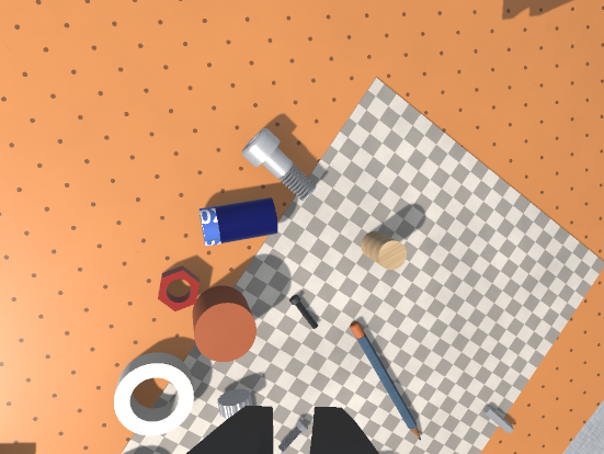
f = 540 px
Operator: Find the distance between the cylinder at pixel (223, 324) and the camera. Report lengths in inches. Reply in plain English.
Robot: The estimated depth of the cylinder at pixel (223, 324) from the camera is 14.0 inches.
Operator: What's the 3D distance the cylinder at pixel (223, 324) to the nut at pixel (184, 299) (inches)? Reply in plain English.
Robot: As the crow flies, the cylinder at pixel (223, 324) to the nut at pixel (184, 299) is 1.6 inches.
Operator: distance camera the bolt at pixel (277, 163)
Report lengths in inches. Reply in plain English.
Robot: From the viewpoint of this photo, the bolt at pixel (277, 163) is 14.5 inches away.
Operator: closest to cam between the nut at pixel (184, 299) and point (593, 433)? Reply in plain English.
Robot: Of the nut at pixel (184, 299) and point (593, 433), the lower depth value goes to the nut at pixel (184, 299).
Operator: Compute the depth of the battery at pixel (238, 220) in camera coordinates. Report lengths in inches. Reply in plain English.
Robot: By my estimate, the battery at pixel (238, 220) is 14.3 inches from the camera.
Operator: Tell me the distance from the camera to point (193, 116). Report lengths in inches. Reply in plain English.
Robot: The camera is separated from point (193, 116) by 14.6 inches.
Operator: From the camera, how far is point (13, 365) (inches)? Reply in plain English.
Robot: Seen from the camera, point (13, 365) lies at a depth of 14.7 inches.
Operator: The battery at pixel (238, 220) to the bolt at pixel (277, 163), how far (inches)? Reply in plain English.
Robot: The actual distance between the battery at pixel (238, 220) and the bolt at pixel (277, 163) is close to 1.8 inches.
